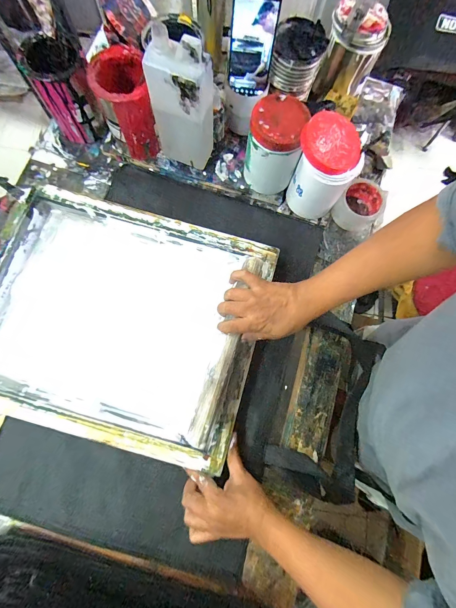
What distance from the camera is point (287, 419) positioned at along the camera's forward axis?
519 mm

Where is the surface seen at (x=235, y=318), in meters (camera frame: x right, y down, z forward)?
(0.011, 0.022, 0.421)

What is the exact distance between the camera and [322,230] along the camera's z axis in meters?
0.60

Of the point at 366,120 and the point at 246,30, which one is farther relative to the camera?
the point at 366,120

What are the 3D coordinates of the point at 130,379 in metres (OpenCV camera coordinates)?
(-0.185, 0.144, 0.531)

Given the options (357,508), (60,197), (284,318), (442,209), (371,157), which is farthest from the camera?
(371,157)

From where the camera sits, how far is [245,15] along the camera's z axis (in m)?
0.45

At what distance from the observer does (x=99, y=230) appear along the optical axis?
581 millimetres

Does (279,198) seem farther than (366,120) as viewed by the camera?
No

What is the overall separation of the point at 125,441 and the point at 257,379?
0.25 m

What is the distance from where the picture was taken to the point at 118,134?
1.774 feet

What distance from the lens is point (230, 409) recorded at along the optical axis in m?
0.47

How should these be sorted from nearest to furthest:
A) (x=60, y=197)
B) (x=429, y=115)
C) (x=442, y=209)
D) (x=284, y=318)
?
(x=442, y=209) < (x=284, y=318) < (x=60, y=197) < (x=429, y=115)

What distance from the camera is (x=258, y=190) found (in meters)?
0.59

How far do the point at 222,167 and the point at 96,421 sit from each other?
21.77 inches

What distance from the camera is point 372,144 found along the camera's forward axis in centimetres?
66.0

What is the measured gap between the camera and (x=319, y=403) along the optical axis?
529mm

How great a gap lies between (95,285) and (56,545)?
447 mm

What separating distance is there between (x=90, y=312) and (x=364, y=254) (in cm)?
51.2

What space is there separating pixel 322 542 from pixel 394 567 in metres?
0.17

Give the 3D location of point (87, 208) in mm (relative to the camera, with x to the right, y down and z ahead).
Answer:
(-274, -186, 543)

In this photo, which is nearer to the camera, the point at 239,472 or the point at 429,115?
the point at 239,472

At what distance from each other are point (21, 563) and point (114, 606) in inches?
6.27
